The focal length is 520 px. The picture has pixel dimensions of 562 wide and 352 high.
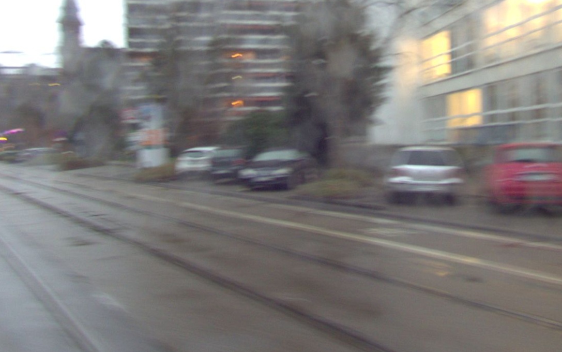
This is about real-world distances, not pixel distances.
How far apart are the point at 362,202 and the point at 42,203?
29.4 ft

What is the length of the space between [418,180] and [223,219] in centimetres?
475

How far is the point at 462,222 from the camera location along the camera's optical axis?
9430 mm

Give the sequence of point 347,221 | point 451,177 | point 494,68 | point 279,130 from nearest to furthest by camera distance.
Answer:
point 347,221 < point 451,177 < point 494,68 < point 279,130

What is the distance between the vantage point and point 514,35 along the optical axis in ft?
82.5

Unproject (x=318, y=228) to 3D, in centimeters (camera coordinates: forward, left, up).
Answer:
(902, -67, -88)

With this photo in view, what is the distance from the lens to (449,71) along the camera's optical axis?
2874 cm

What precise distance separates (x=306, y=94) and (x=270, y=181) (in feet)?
24.5

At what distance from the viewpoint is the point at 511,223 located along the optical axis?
9.05 metres

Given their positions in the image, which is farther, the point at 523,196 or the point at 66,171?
the point at 66,171

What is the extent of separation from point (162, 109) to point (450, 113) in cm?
1657

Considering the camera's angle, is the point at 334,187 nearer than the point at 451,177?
No

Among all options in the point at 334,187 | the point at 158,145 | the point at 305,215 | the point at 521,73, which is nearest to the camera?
the point at 305,215

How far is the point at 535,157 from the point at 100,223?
8772 millimetres

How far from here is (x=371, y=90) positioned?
21777mm

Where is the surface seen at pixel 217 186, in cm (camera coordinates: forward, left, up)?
(1950, 234, -38)

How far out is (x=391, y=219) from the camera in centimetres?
1000

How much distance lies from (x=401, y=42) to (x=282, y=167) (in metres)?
18.8

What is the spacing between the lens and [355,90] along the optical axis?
22167 mm

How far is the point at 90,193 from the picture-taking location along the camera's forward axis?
57.8 feet

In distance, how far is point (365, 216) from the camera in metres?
10.6

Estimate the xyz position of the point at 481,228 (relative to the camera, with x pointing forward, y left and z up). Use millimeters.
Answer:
(8664, -3422, -872)
